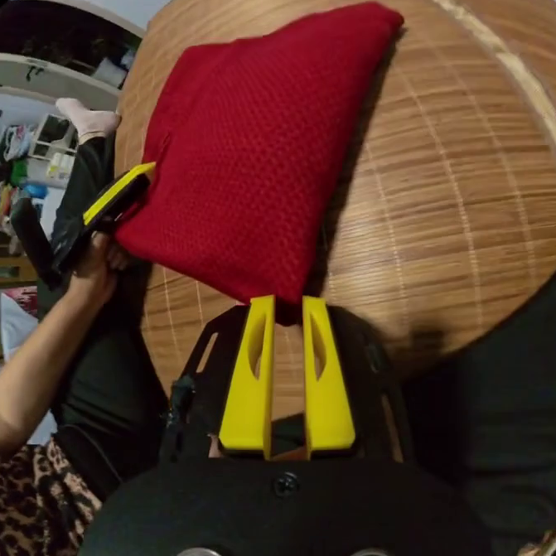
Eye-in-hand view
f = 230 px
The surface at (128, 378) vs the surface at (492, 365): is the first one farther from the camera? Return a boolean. True
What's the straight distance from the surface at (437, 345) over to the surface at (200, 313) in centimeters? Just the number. 26.9
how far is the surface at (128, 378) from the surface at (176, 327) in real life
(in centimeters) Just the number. 13.8
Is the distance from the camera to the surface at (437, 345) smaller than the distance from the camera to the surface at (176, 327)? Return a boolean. True
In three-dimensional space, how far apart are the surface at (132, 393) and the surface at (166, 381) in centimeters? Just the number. 6.3
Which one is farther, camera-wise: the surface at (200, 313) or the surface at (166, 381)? surface at (166, 381)
